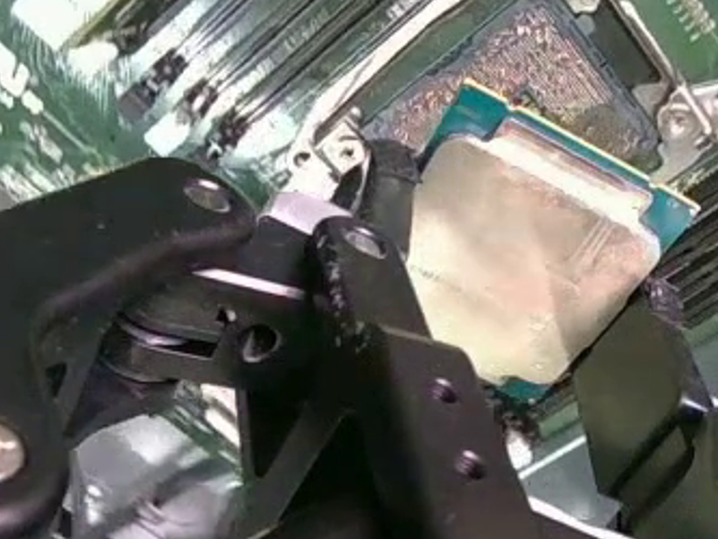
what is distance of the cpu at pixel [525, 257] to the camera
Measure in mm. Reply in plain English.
In camera coordinates, the cpu at pixel [525, 257] has a depth of 140mm.
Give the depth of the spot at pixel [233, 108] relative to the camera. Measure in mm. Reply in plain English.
The depth of the spot at pixel [233, 108] is 222mm.
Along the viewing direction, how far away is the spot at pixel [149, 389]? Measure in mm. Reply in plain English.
Looking through the camera, the spot at pixel [149, 389] is about 100mm away.
